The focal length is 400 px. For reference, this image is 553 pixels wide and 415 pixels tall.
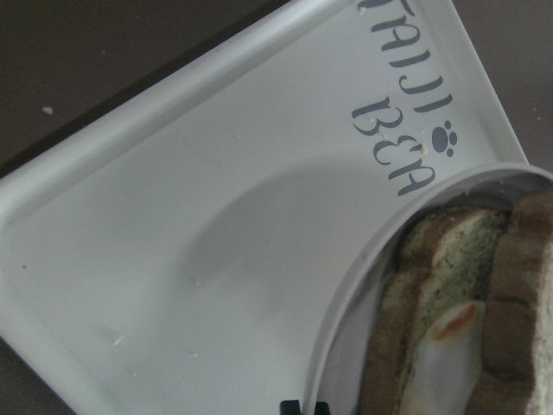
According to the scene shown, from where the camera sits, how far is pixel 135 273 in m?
0.17

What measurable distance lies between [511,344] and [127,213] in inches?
6.24

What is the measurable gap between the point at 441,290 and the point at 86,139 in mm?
154

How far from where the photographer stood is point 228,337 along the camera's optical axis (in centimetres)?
19.1

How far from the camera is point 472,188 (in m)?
0.18

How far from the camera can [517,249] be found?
15.3 centimetres

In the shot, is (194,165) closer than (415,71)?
Yes

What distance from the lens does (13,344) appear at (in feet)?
0.49

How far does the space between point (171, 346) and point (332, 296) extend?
0.274ft

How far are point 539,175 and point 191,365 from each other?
0.19 metres

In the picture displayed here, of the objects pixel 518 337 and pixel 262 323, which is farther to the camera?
pixel 262 323

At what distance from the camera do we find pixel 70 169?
6.32 inches

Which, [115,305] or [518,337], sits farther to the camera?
[115,305]

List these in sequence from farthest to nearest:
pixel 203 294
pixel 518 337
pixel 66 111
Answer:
pixel 203 294 > pixel 66 111 > pixel 518 337

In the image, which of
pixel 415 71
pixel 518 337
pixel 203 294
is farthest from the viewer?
pixel 415 71

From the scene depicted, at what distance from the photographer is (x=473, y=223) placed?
0.532 ft

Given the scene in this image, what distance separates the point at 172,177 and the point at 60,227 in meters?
0.05

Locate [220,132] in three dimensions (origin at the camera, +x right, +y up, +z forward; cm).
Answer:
(-2.6, 3.6, 18.6)

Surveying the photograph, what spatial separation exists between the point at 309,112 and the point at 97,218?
0.11 metres

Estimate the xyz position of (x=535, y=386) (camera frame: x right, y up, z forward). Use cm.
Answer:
(8.9, -6.1, 13.7)

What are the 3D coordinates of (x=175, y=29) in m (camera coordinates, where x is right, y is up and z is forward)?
(-0.045, 0.080, 0.178)

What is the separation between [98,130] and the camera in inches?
6.42

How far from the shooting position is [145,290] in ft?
0.58
